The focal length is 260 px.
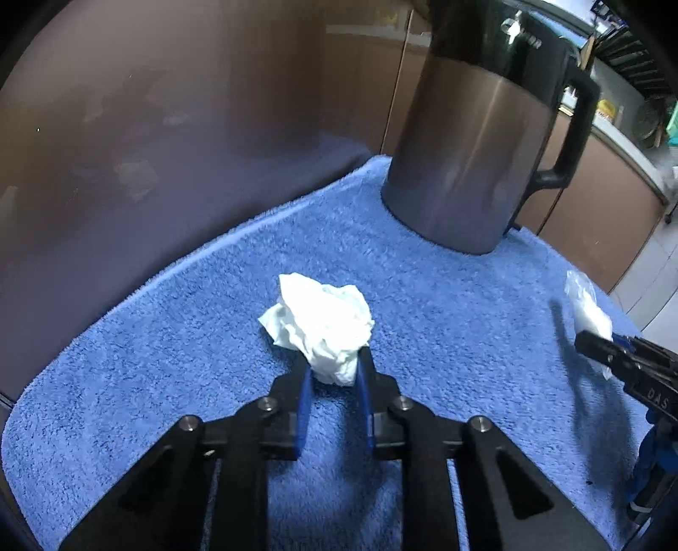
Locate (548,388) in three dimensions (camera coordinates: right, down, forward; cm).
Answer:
(15.7, 7.6, 13.2)

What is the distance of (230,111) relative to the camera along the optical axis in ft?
0.476

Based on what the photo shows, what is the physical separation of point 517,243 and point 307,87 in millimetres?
289

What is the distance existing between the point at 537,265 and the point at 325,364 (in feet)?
0.909

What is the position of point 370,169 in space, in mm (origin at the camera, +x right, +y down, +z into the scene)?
(48, -156, 324)

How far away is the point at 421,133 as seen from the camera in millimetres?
190

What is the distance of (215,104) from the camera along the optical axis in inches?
5.18

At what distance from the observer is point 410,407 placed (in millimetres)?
76

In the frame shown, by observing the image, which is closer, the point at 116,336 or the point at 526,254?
the point at 116,336

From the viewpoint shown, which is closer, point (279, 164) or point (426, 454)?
point (426, 454)

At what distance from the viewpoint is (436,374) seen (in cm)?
13.7

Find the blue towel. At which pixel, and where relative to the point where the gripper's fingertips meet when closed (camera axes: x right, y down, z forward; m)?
[169,360], offset (-0.092, 0.007, -0.012)

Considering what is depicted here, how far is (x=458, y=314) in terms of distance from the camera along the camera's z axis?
0.171m

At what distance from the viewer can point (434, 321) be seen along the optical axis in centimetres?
16.4

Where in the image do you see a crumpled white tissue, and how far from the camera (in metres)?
[323,324], 0.120 metres

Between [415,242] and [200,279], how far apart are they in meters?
0.178

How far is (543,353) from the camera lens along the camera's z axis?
0.154 metres

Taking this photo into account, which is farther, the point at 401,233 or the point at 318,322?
the point at 401,233

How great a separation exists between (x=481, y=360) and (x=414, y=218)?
141 mm
